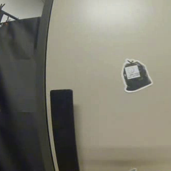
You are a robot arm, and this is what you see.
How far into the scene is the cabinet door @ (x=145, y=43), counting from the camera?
23.7 cm
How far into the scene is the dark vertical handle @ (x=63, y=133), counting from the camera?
23.0 cm
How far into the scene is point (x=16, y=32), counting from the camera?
127.0 cm
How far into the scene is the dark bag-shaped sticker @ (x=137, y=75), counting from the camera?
23.4 cm
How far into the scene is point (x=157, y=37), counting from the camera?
23.5 cm
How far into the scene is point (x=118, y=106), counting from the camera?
23.5 cm
